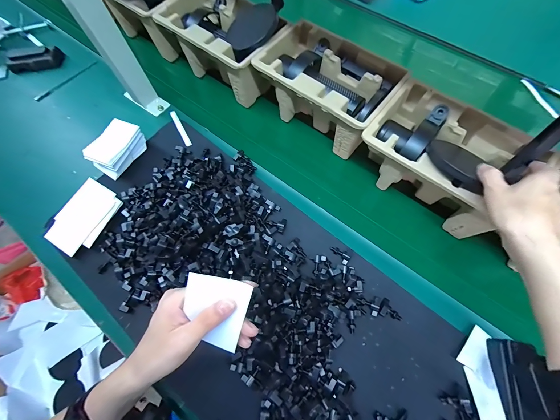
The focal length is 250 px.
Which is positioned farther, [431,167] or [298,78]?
[298,78]

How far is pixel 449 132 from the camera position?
369 millimetres

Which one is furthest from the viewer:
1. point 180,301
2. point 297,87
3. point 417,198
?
point 417,198

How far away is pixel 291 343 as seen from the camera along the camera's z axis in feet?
1.067

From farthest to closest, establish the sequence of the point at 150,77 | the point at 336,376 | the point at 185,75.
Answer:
1. the point at 150,77
2. the point at 185,75
3. the point at 336,376

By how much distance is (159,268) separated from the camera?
1.192ft

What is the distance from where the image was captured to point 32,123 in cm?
57.7

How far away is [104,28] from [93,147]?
0.180 meters

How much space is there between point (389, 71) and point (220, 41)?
0.286m

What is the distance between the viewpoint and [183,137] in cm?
46.8

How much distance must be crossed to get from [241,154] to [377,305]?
0.328 meters

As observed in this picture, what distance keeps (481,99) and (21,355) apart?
1744mm

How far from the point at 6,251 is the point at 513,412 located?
1.392 m

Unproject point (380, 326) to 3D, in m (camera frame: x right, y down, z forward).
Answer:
(0.141, 0.163, 0.353)

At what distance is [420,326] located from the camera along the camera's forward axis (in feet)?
1.146

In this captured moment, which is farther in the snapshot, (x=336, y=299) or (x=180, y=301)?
(x=336, y=299)

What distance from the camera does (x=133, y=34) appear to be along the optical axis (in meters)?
0.596

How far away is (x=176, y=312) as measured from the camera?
9.39 inches

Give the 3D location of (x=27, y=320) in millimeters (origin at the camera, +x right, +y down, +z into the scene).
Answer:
(-759, 332, 758)

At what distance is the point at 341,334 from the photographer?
34.5 cm

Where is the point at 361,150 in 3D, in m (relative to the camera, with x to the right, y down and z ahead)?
(0.151, -0.110, 0.468)

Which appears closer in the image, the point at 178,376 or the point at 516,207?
the point at 516,207

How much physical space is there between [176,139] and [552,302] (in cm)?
52.8
